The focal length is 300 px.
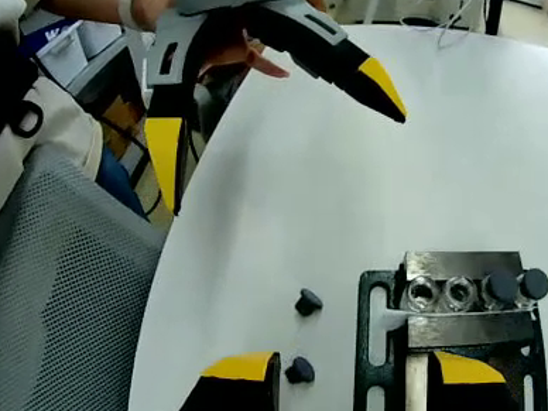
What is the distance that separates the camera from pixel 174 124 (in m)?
0.144

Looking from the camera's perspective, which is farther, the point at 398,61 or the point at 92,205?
the point at 398,61

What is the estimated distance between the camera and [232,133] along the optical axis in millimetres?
355

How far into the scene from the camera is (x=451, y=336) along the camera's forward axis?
130 mm

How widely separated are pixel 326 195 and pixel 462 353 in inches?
6.85

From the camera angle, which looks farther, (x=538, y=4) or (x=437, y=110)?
(x=538, y=4)

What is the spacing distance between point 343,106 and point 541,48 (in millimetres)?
503

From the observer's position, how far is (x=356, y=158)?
0.282 m

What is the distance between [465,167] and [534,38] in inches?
135.22

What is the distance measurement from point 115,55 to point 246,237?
158.4 cm

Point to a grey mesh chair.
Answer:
(37,322)

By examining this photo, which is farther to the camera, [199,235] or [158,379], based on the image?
[199,235]

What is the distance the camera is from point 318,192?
0.268m

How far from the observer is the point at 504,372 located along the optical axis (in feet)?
0.378

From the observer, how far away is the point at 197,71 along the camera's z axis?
6.72 inches

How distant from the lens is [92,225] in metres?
0.241

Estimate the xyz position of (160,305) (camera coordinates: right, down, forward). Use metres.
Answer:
(-0.104, 0.085, 0.241)

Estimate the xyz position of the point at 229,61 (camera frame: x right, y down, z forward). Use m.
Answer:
(-0.039, -0.110, 0.213)
